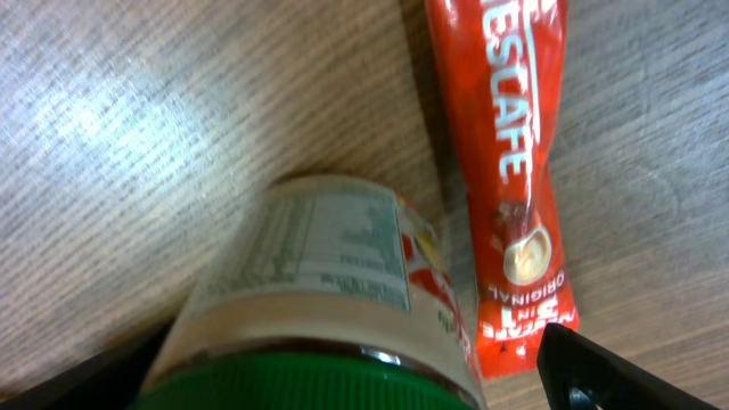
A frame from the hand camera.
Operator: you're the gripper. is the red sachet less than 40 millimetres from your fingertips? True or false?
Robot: False.
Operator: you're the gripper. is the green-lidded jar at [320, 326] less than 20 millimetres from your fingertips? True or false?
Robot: False.
